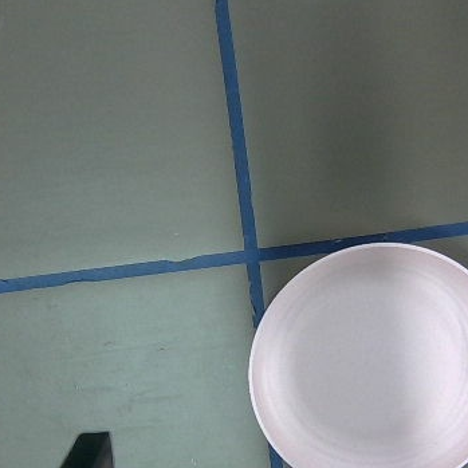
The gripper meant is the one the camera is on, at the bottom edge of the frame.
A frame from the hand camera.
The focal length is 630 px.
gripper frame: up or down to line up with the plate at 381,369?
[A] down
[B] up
A
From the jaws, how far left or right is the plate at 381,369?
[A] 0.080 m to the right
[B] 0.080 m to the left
A
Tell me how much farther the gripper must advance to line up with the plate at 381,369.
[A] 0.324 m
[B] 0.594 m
A
